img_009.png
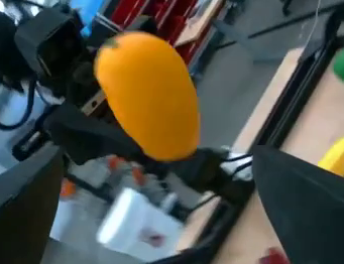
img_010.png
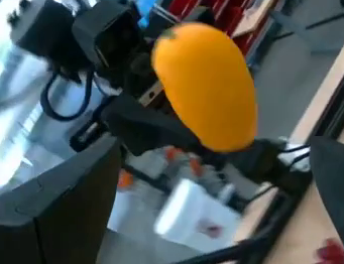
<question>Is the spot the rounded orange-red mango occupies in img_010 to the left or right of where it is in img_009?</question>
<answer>right</answer>
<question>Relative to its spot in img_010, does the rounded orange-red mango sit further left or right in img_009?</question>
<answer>left</answer>
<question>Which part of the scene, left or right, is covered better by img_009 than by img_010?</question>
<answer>right</answer>
